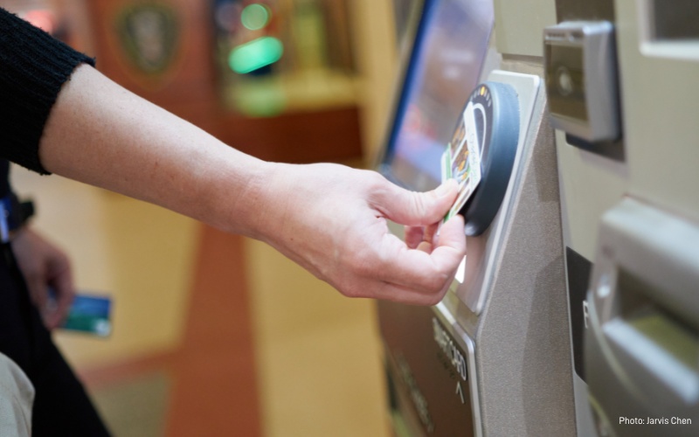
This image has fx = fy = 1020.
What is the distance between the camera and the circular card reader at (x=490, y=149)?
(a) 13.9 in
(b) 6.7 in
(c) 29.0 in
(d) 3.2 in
c
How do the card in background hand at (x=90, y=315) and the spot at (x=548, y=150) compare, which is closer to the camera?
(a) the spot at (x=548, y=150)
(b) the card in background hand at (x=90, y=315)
a
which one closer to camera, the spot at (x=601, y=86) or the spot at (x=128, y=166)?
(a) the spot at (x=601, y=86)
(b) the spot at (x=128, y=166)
a
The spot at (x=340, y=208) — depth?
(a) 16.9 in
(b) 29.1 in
b
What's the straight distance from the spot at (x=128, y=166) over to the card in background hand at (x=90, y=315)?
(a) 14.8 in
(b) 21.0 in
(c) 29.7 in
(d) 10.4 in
b
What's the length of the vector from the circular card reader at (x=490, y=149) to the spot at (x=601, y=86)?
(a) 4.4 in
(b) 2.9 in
a
